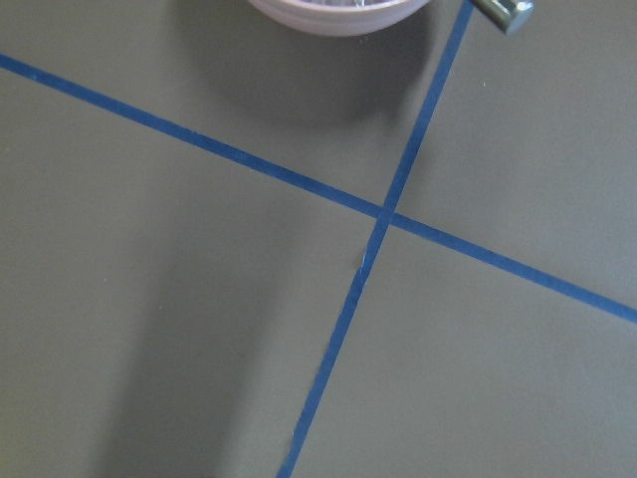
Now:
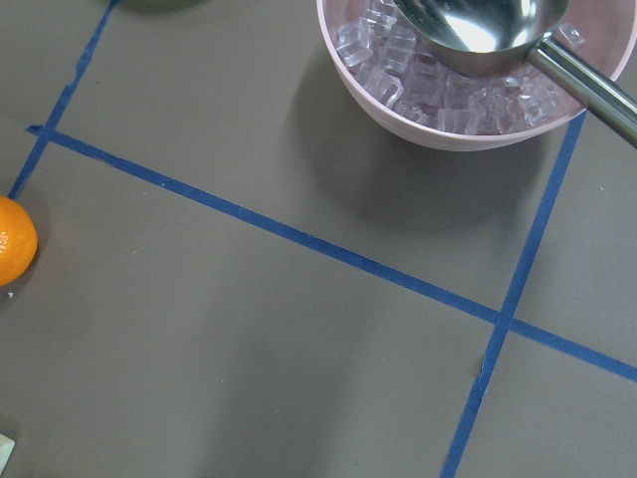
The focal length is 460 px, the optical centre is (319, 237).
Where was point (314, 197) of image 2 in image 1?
[197, 92]
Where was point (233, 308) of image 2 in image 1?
[114, 207]
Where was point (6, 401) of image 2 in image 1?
out of view
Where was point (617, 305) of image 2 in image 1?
[493, 198]
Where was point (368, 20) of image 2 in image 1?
out of view
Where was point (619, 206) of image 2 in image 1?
[501, 103]
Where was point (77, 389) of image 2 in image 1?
out of view
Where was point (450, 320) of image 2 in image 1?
[334, 215]
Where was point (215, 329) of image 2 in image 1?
[96, 228]
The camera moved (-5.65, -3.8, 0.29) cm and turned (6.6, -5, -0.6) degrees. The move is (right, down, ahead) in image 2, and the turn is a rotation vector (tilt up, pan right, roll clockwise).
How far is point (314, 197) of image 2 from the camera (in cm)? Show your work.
Same point in image 1: (197, 92)
Lens distortion: small
With the camera's turn undone = (197, 92) rotated by (-6.6, 5, 0.6) degrees = (243, 150)
Parallax in x = 243 − 314 = -71 px
Pixels from centre = 243 − 319 = -76 px
Depth = (focal length × move right − pixels from centre × move ahead) ÷ parallax = (460 × (-5.65) − (-76) × 0.29) ÷ (-71) = (-2599 − (-22.04)) ÷ (-71) = -2576.96 ÷ (-71) = 36.3 cm
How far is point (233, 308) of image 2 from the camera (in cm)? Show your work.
Same point in image 1: (114, 207)
Lens distortion: small
With the camera's turn undone = (114, 207) rotated by (-6.6, 5, 0.6) degrees = (161, 258)
Parallax in x = 161 − 233 = -72 px
Pixels from centre = 161 − 319 = -158 px
Depth = (focal length × move right − pixels from centre × move ahead) ÷ parallax = (460 × (-5.65) − (-158) × 0.29) ÷ (-72) = (-2599 − (-45.82)) ÷ (-72) = -2553.18 ÷ (-72) = 35.5 cm
